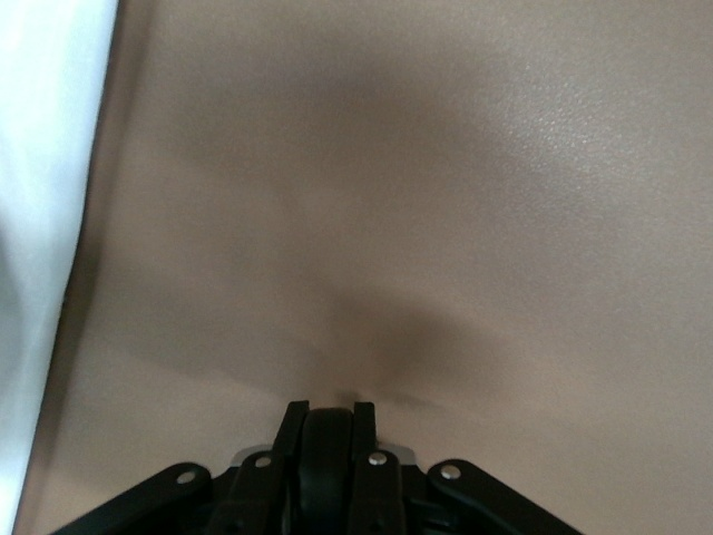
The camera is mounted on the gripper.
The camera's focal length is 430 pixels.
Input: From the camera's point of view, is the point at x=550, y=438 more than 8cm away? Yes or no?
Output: yes
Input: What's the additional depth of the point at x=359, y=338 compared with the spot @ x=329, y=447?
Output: about 4cm
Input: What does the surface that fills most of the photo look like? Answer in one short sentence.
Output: It is a plain, smooth surface with soft shadows and a slight shine.
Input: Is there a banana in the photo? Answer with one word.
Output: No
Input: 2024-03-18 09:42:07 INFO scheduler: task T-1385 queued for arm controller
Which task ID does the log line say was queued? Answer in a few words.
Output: Task T-1385
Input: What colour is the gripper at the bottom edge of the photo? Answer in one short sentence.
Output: The gripper is black.
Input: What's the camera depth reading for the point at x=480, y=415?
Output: about 17cm
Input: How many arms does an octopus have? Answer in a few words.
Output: Eight arms
